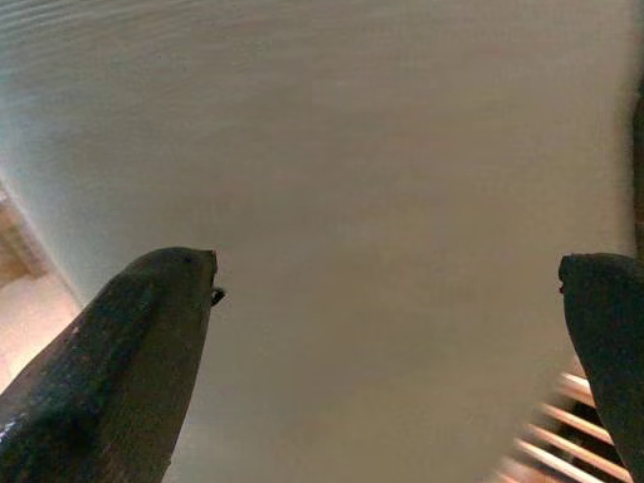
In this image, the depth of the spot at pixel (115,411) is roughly 62 mm.
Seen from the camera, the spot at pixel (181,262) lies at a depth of 87 mm.
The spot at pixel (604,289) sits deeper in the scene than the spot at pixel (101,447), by 21 mm.
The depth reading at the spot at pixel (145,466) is 72 mm.
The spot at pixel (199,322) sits 94 mm from the camera.
